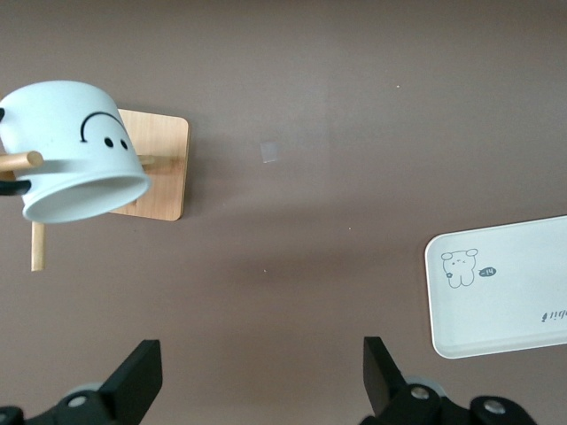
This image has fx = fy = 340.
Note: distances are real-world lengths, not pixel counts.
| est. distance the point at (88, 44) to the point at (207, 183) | 0.266 metres |
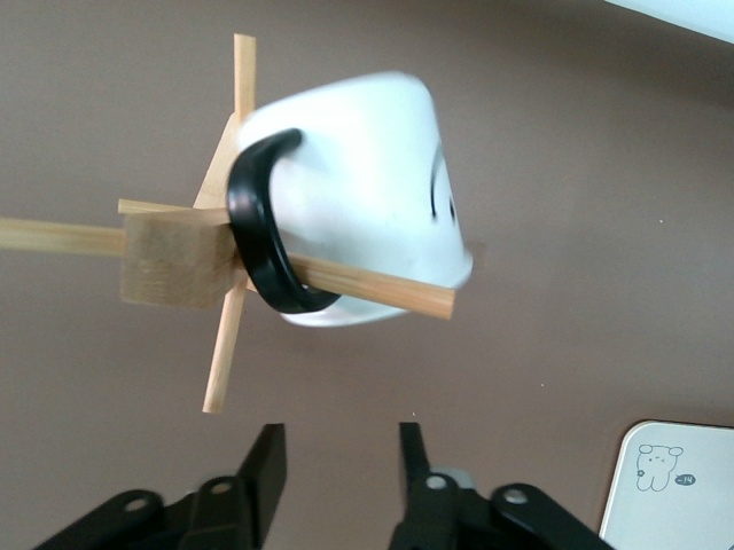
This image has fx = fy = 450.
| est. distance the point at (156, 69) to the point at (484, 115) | 0.322 metres |
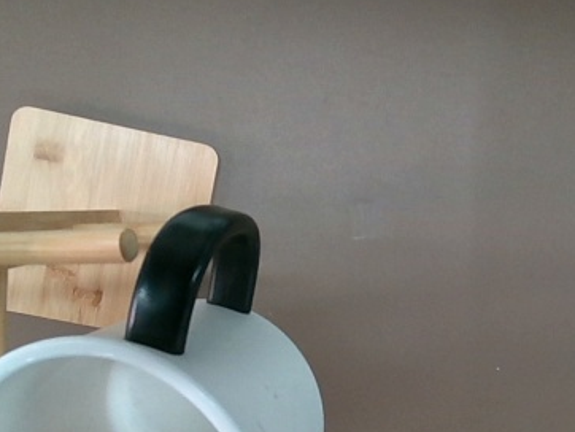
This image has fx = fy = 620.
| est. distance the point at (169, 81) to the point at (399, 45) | 0.186 metres |
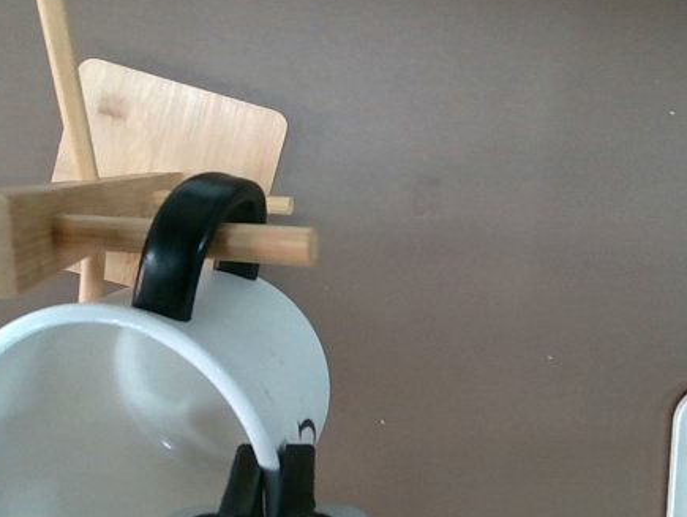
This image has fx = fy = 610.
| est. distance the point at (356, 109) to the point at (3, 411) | 0.370 metres |
